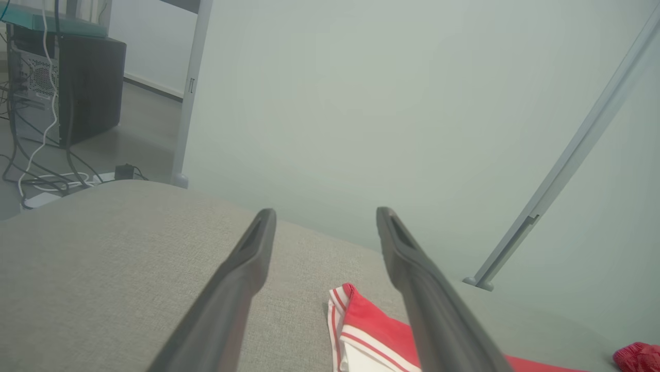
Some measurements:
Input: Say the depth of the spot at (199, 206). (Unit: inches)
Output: It's roughly 15.5 in from the lens.
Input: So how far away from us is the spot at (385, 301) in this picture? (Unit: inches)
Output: Around 13.1 in.
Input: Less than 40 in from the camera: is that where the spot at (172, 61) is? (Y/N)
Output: N
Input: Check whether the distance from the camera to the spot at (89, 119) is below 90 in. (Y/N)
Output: Y
